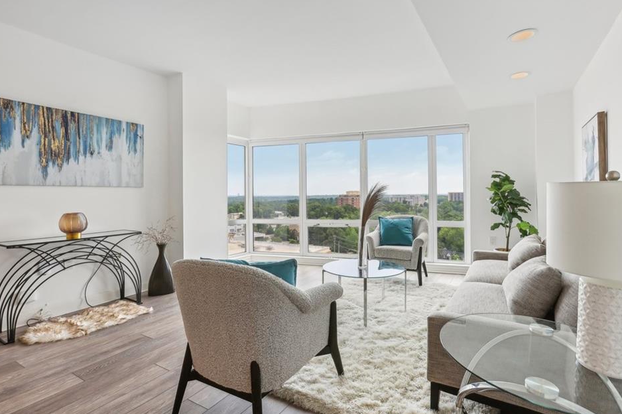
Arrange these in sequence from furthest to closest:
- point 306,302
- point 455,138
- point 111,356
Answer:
point 455,138, point 111,356, point 306,302

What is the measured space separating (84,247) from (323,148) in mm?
3716

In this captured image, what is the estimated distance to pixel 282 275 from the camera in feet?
6.24

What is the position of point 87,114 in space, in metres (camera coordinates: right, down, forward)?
(-2.28, -0.94, 3.62)

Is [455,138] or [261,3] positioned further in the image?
[455,138]

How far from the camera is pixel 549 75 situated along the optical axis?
134 inches

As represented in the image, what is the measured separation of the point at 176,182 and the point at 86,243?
1.16 m

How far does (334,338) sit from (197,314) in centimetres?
84

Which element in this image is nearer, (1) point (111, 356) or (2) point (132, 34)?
(1) point (111, 356)

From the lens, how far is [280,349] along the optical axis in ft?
5.47

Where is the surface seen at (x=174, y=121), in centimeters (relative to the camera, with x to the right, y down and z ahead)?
(-167, -104, 431)

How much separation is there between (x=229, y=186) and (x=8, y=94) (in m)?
3.26

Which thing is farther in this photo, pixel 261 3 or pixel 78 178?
pixel 78 178

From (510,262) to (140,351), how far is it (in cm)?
291

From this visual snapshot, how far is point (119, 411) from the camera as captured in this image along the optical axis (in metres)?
1.90

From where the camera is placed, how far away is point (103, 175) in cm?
374

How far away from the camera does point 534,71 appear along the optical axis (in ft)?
10.8

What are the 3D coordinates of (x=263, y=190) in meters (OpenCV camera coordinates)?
(-0.85, -0.30, 6.37)

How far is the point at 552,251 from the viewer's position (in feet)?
4.03

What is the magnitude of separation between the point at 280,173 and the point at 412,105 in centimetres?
251

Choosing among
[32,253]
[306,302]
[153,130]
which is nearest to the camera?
[306,302]

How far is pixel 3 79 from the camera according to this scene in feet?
10.0

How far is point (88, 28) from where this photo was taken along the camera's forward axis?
3112mm
